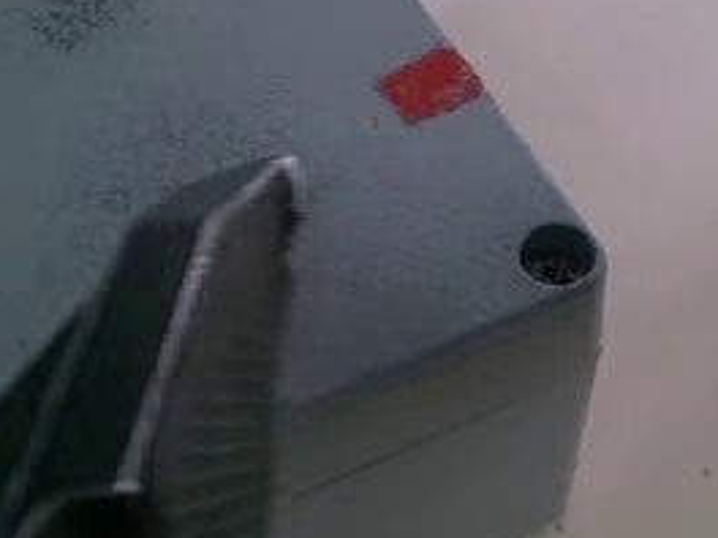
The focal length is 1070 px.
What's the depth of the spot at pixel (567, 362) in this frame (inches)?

4.7

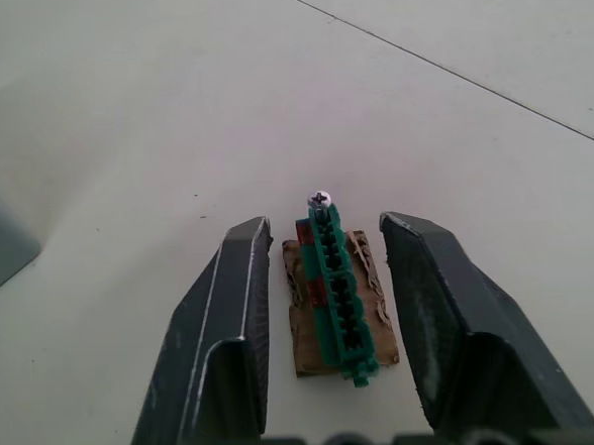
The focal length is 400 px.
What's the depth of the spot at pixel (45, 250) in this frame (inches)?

5.5

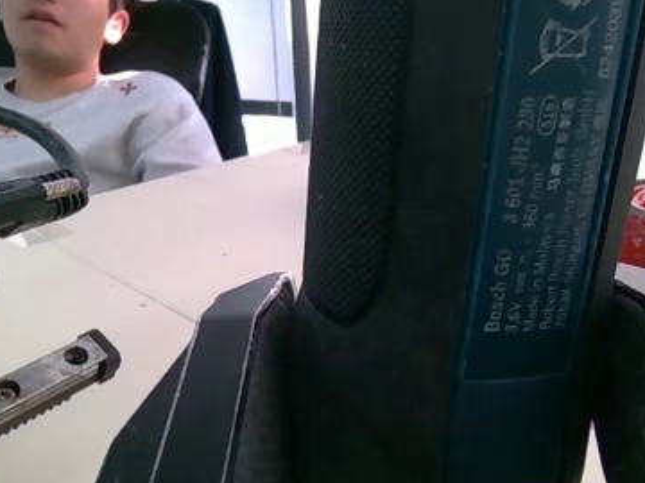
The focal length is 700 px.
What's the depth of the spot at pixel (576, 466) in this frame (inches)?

3.2

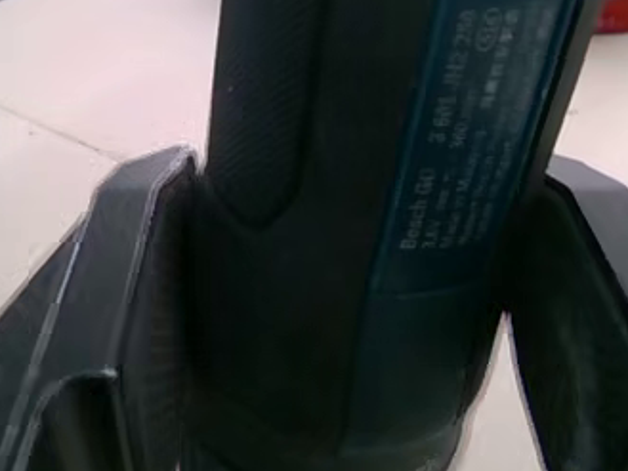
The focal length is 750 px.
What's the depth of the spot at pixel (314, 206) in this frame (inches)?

2.7

